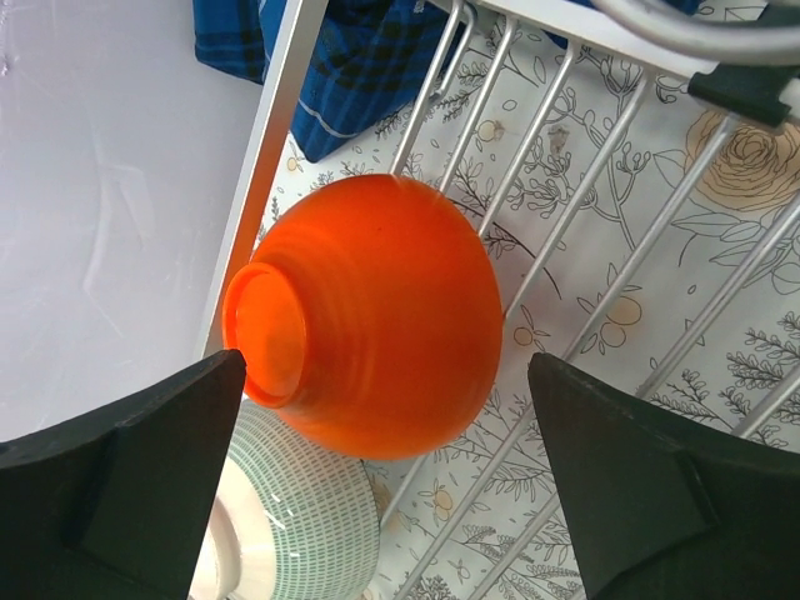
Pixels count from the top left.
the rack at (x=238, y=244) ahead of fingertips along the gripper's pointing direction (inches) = 2
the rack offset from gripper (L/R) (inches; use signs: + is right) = -2
